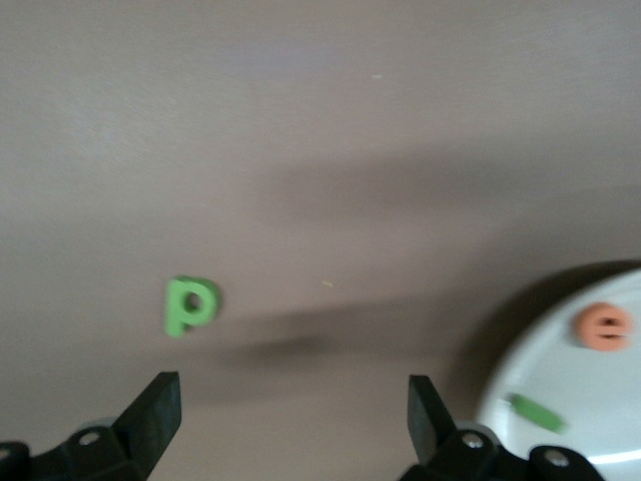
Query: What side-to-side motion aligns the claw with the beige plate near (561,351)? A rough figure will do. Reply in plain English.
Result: In the left-right direction, the beige plate near (561,351) is displaced from the claw by 0.14 metres right.
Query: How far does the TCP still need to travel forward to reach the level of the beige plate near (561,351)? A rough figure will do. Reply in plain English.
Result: Along where the gripper points, the separation between its tips and the beige plate near (561,351) is 0.05 metres.
